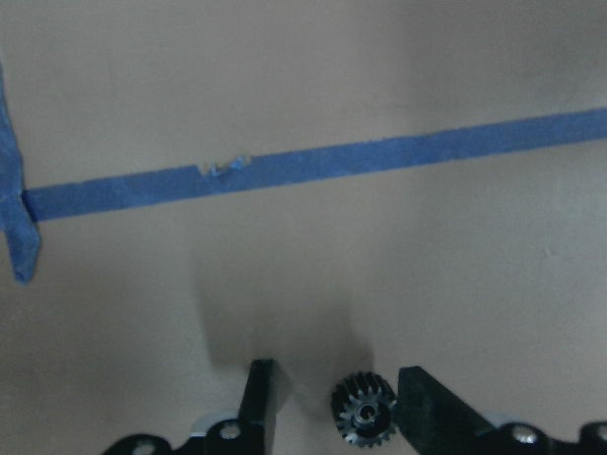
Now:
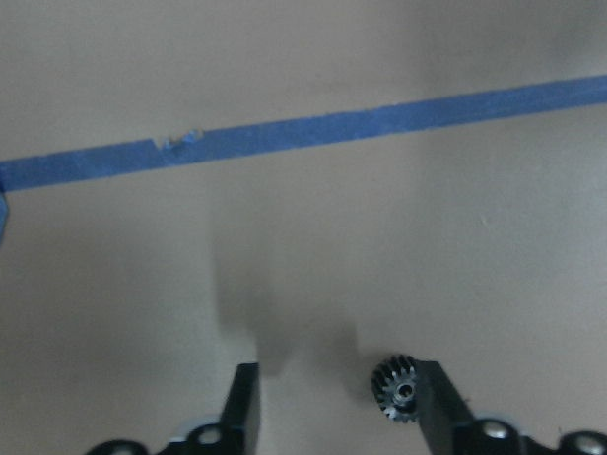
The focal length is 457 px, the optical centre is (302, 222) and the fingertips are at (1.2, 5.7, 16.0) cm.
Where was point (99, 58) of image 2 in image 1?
[141, 78]
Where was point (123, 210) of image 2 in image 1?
[164, 241]
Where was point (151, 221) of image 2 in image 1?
[193, 252]
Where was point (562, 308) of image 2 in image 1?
out of view
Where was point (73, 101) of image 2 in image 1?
[112, 125]
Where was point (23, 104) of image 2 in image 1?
[58, 128]
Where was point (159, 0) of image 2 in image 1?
[207, 16]
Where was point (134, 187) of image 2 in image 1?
[176, 217]
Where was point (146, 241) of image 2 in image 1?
[186, 274]
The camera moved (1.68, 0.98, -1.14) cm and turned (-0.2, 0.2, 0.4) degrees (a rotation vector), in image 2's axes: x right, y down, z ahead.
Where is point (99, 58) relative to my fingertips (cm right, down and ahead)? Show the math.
Match in image 1: (141, 78)
Lens distortion: small
With the camera's turn undone = (141, 78) rotated by (0.2, -0.2, -0.4) degrees = (138, 77)
Shift in x = 138 - 99 = 39 px
Pixels from centre = 138 - 302 = -164 px
Depth = (focal length * move right - pixels from centre * move ahead) / shift = (457 * 1.68 - (-164) * (-1.14)) / 39 = (767.76 - 186.96) / 39 = 580.8 / 39 = 14.9 cm
Right of the camera = (x - centre x) * depth / focal length = (99 - 302) * 14.9 / 457 = -6.6 cm
Down from the camera = (y - centre y) * depth / focal length = (58 - 222) * 14.9 / 457 = -5.3 cm
From the fingertips = (right, down, depth) - fingertips = (-6.6, -5.3, 14.9) - (1.2, 5.7, 16.0) = (-7.8, -11.0, -1.1) cm
Would closing now pinch that exact spot? no
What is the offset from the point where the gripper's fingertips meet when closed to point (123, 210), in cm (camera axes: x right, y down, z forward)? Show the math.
Match in image 1: (164, 241)
Lens distortion: small
With the camera's turn undone = (164, 241) rotated by (0.2, -0.2, -0.4) degrees = (162, 240)
Shift in x = 162 - 123 = 39 px
Pixels from centre = 162 - 302 = -140 px
Depth = (focal length * move right - pixels from centre * move ahead) / shift = (457 * 1.68 - (-140) * (-1.14)) / 39 = (767.76 - 159.6) / 39 = 608.16 / 39 = 15.6 cm
Right of the camera = (x - centre x) * depth / focal length = (123 - 302) * 15.6 / 457 = -6.1 cm
Down from the camera = (y - centre y) * depth / focal length = (210 - 222) * 15.6 / 457 = -0.4 cm
From the fingertips = (right, down, depth) - fingertips = (-6.1, -0.4, 15.6) - (1.2, 5.7, 16.0) = (-7.3, -6.1, -0.4) cm
Would closing now pinch that exact spot? no
